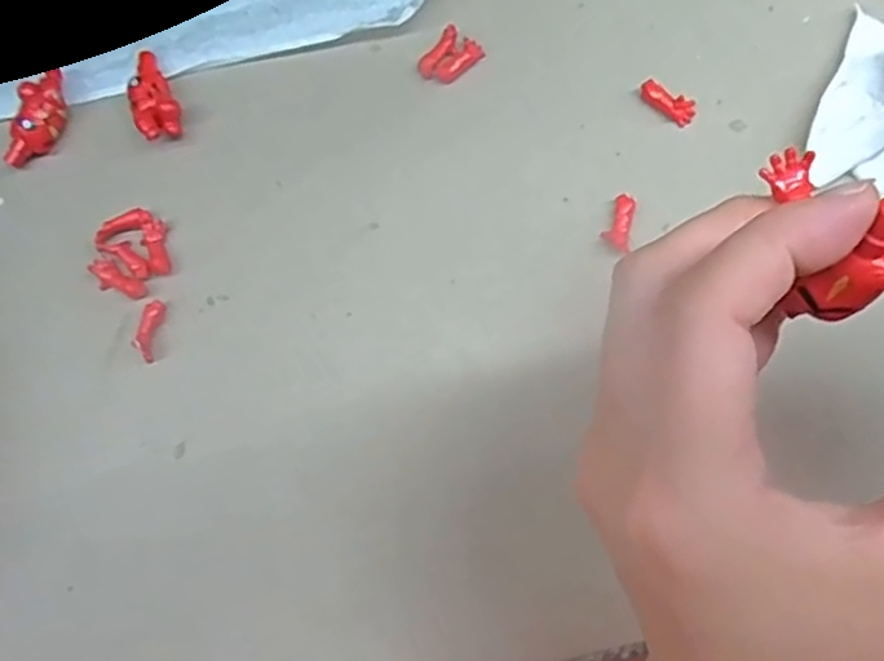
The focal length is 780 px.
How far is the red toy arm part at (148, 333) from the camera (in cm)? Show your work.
Opposite edges: (160, 300), (145, 361)
Real size ~ 2.4 cm
Size in pixels = sqrt((160 - 145)**2 + (361 - 300)**2) = 63 px
Distance from the camera = focal length * real size / size in pixels = 780 * 2.4 / 63 = 29.7 cm
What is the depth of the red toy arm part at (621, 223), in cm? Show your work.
Opposite edges: (625, 193), (615, 249)
Real size ~ 2.2 cm
Size in pixels = sqrt((625 - 615)**2 + (249 - 193)**2) = 57 px
Distance from the camera = focal length * real size / size in pixels = 780 * 2.2 / 57 = 30.1 cm
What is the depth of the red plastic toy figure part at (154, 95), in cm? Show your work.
Opposite edges: (149, 50), (170, 138)
Real size ~ 3.6 cm
Size in pixels = sqrt((170 - 149)**2 + (138 - 50)**2) = 90 px
Distance from the camera = focal length * real size / size in pixels = 780 * 3.6 / 90 = 31.2 cm
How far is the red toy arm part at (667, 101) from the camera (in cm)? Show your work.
Opposite edges: (642, 82), (693, 119)
Real size ~ 2.5 cm
Size in pixels = sqrt((693 - 642)**2 + (119 - 82)**2) = 63 px
Distance from the camera = focal length * real size / size in pixels = 780 * 2.5 / 63 = 31.0 cm
